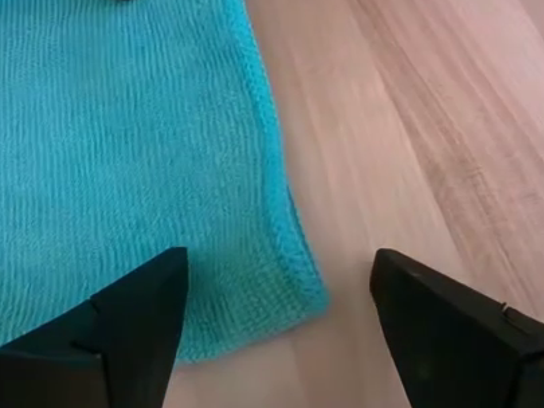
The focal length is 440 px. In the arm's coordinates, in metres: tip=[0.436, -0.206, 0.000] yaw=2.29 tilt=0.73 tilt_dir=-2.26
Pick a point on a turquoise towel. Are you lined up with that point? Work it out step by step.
Turquoise towel: pixel (44, 126)
Where the gripper would land if it went straight down: (284, 272)
Gap right in the image ≈ -0.073 m
Gap up in the image ≈ 0.048 m
Image right, in the arm's axes = (cos(yaw), sin(yaw)) = (cos(2.29), sin(2.29)) = (-0.659, 0.752)
Image up, in the arm's axes = (-sin(yaw), cos(yaw)) = (-0.752, -0.659)
Move = gap right × image right + gap up × image up = -0.073 × (-0.659, 0.752) + 0.048 × (-0.752, -0.659) = (0.012, -0.087) m
New position = tip + move = (0.436, -0.206) + (0.012, -0.087) = (0.448, -0.293) m
Distance to move = √(0.012² + (-0.087)²) = 0.088 m
Lined up (within 0.02 m)? 0.088 ≥ 0.02, so no
